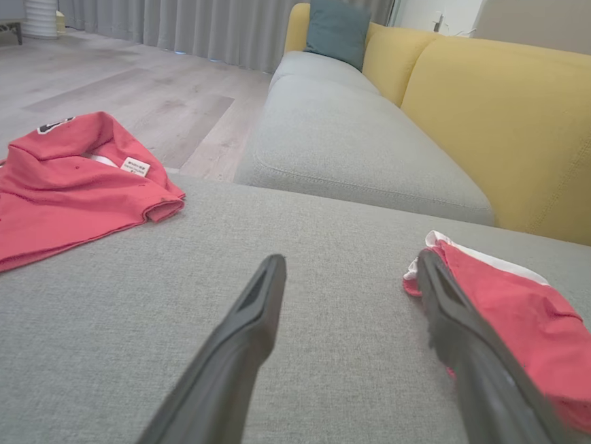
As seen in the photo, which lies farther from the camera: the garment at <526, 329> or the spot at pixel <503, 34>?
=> spot at pixel <503, 34>
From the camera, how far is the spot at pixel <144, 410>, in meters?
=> 0.198
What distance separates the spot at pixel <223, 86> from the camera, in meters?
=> 2.618
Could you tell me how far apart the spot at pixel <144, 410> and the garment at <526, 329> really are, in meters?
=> 0.269
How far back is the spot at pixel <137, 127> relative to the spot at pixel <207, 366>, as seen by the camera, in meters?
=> 1.537
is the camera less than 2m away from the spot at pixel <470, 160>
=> Yes.
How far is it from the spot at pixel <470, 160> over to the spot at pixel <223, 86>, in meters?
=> 2.176
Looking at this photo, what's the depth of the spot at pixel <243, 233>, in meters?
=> 0.355
